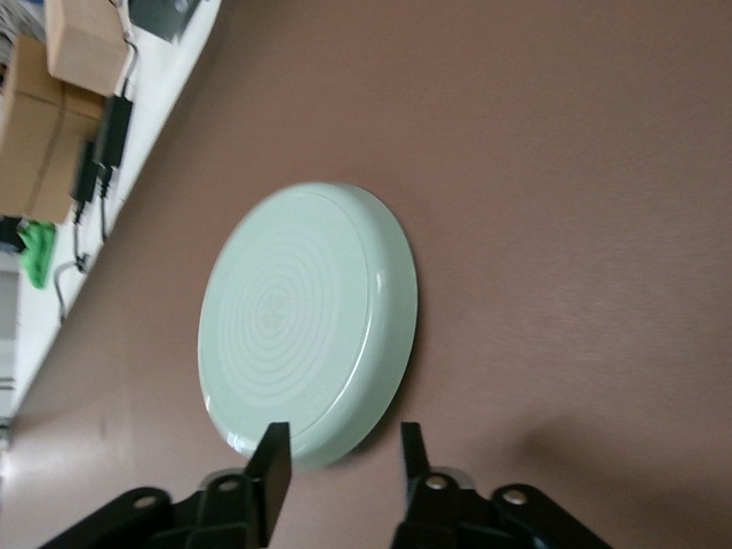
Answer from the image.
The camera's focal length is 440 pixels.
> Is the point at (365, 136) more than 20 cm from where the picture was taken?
yes
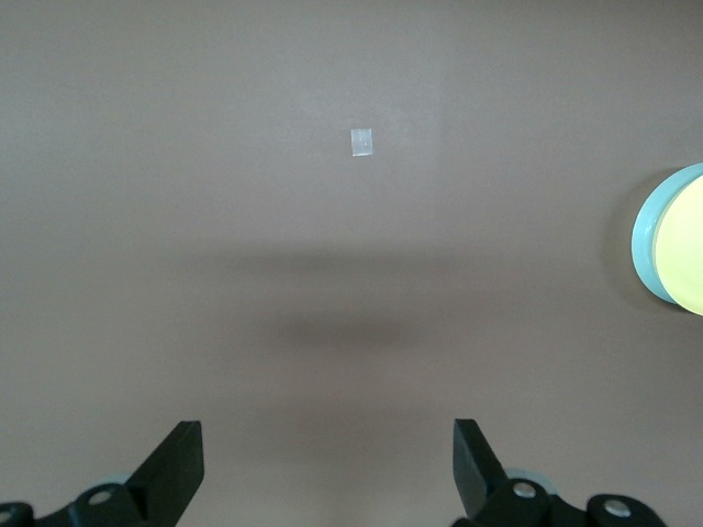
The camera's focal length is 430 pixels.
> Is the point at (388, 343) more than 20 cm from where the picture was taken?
yes
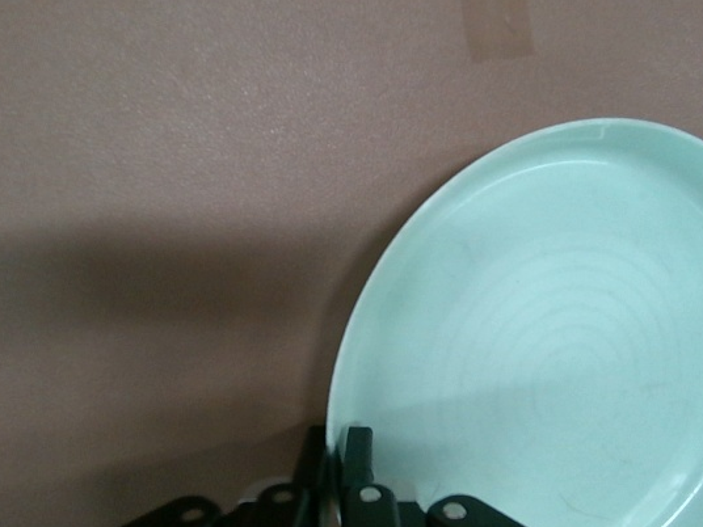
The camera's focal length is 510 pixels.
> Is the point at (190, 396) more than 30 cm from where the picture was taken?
no
